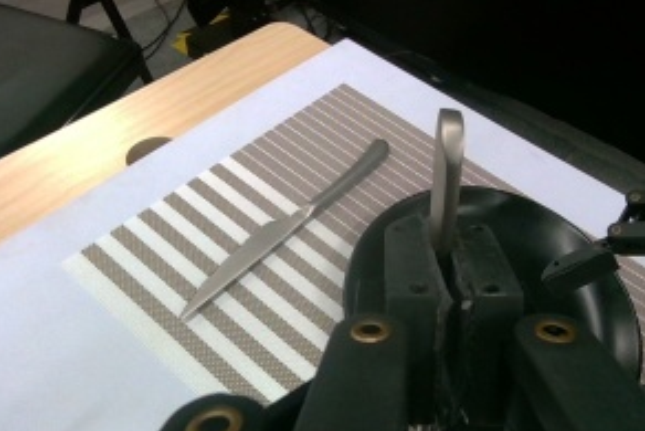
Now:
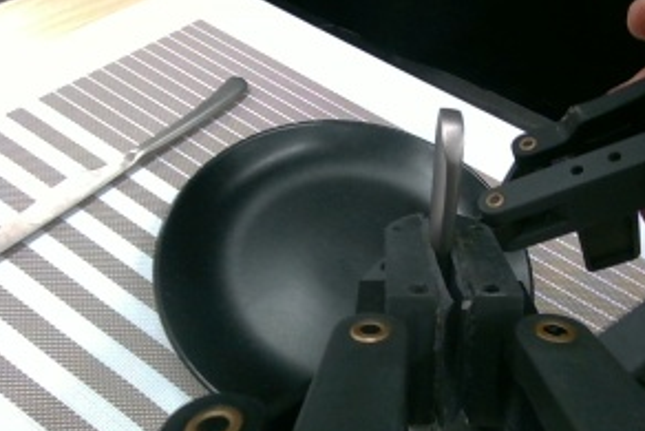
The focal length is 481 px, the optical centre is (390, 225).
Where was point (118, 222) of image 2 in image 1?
[301, 265]
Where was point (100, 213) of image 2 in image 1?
[288, 257]
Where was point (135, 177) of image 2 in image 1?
[310, 228]
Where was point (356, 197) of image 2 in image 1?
hidden
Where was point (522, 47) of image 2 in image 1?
[597, 81]
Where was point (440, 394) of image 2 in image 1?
on the gripper
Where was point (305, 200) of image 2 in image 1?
hidden
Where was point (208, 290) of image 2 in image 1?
hidden
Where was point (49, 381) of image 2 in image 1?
[269, 392]
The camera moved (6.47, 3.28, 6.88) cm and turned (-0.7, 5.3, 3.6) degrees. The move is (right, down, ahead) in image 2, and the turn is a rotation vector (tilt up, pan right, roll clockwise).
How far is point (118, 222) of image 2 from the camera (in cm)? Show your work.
In image 1: (301, 265)
Lens distortion: small
Without the rotation = (301, 265) rotated by (0.7, -5.3, -3.6) degrees = (257, 267)
Parallax in x = 257 - 118 = 139 px
Pixels from centre = 257 - 390 = -133 px
Depth = (focal length * move right - pixels from centre * move ahead) / parallax = (481 * 6.47 - (-133) * 6.88) / 139 = (3112.07 - (-915.04)) / 139 = 4027.11 / 139 = 29.0 cm
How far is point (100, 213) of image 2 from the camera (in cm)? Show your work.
In image 1: (288, 257)
Lens distortion: small
Without the rotation = (288, 257) rotated by (0.7, -5.3, -3.6) degrees = (243, 260)
Parallax in x = 243 - 100 = 143 px
Pixels from centre = 243 - 390 = -147 px
Depth = (focal length * move right - pixels from centre * move ahead) / parallax = (481 * 6.47 - (-147) * 6.88) / 143 = (3112.07 - (-1011.36)) / 143 = 4123.43 / 143 = 28.8 cm
